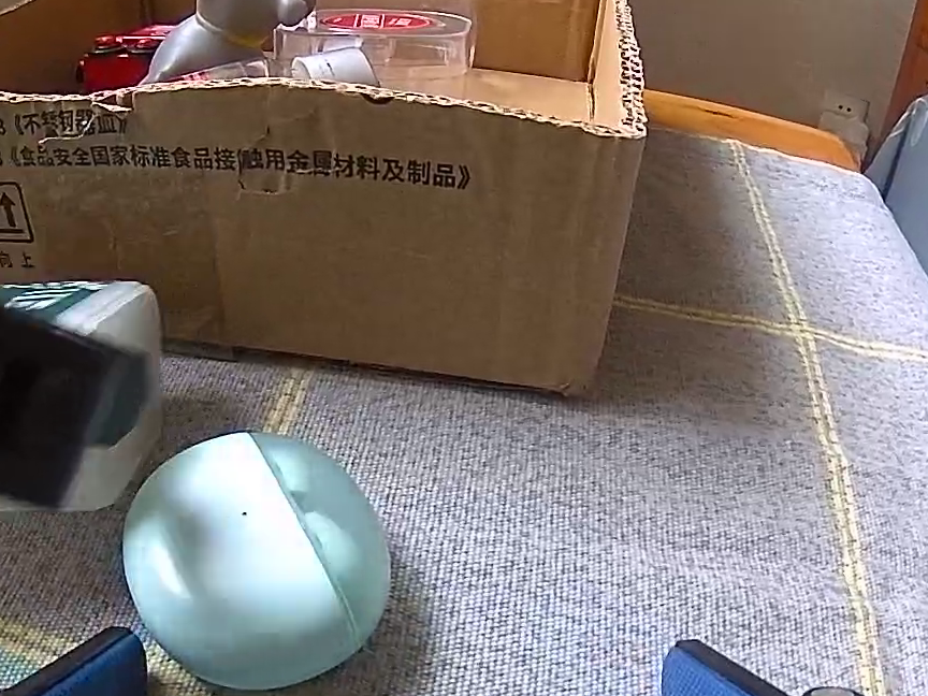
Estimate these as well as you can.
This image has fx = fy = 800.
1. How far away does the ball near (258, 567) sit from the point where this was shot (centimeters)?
14.1 cm
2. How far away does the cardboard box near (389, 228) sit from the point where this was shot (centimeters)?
17.8 cm
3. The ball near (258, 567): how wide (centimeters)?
4.9 cm
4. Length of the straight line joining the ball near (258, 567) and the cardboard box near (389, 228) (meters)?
0.084 m
